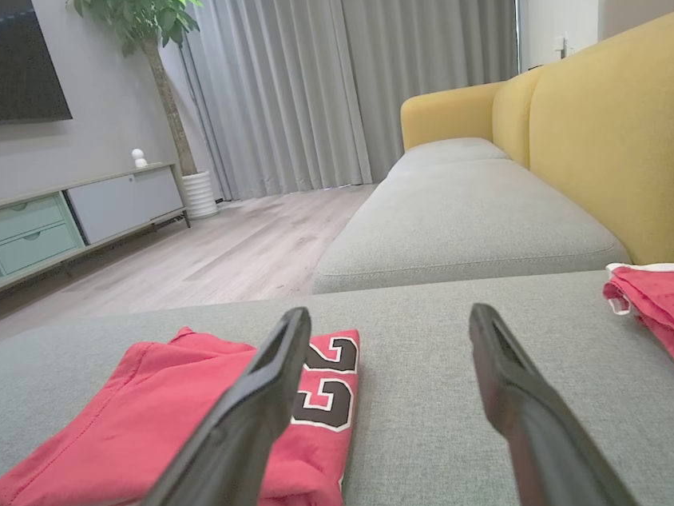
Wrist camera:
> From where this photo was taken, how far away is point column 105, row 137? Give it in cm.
299.4 cm or so.
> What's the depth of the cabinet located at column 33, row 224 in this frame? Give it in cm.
I'd say 209.0 cm.
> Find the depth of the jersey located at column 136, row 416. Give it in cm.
I'd say 27.4 cm.
